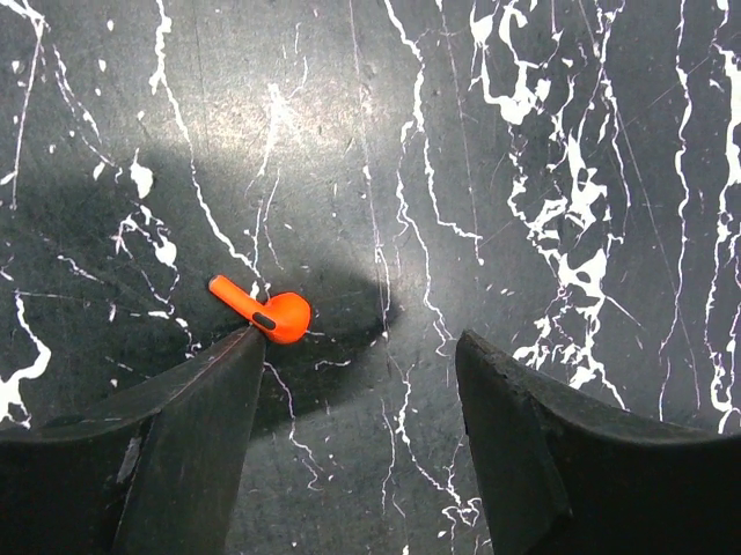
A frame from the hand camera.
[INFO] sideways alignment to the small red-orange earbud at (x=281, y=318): 24 millimeters to the left
